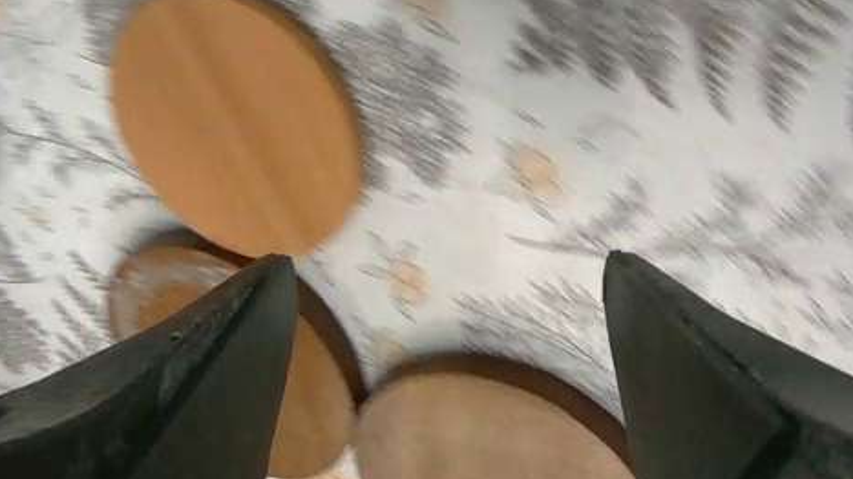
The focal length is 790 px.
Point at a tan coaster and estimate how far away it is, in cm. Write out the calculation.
Location: (238, 125)
Endpoints: (134, 15), (340, 222)
Apparent span = √((340 − 134)² + (222 − 15)²) = 292 px
True span ≈ 8.6 cm
Depth = focal length × true span / apparent span = 790 × 8.6 / 292 = 23.3 cm
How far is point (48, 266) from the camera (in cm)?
32.6
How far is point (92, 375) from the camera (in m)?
0.09
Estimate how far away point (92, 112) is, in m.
0.27
